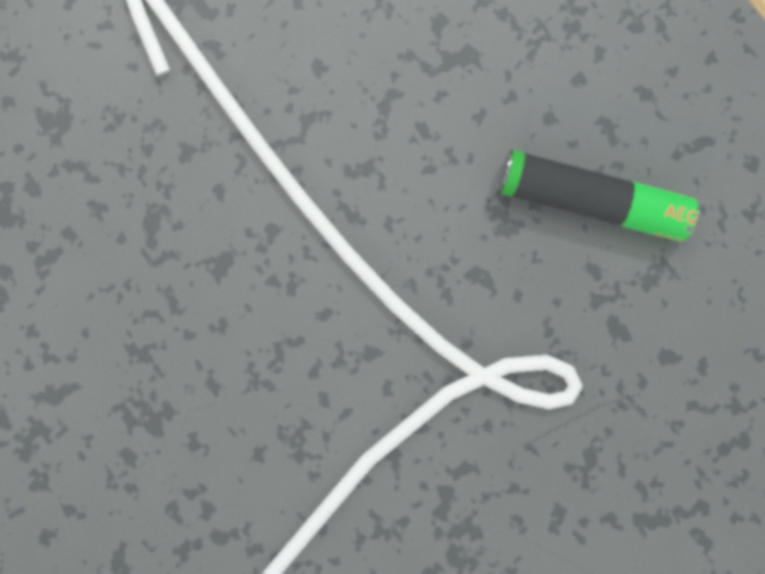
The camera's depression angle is 85°.
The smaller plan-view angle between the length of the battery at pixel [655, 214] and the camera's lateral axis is 15°.
